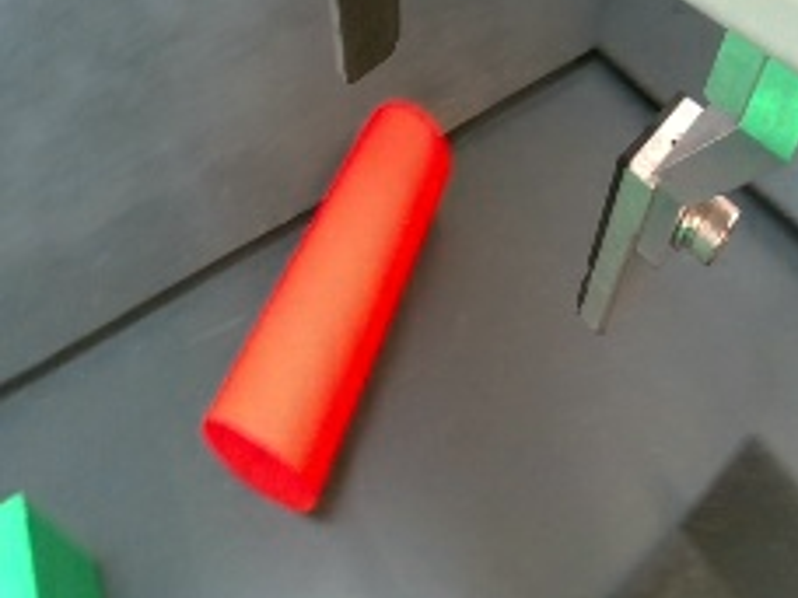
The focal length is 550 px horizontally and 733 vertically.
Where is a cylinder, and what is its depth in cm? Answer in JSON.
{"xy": [281, 417], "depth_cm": 20.3}
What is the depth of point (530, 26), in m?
0.36
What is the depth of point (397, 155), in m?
0.27
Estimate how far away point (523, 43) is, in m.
0.35
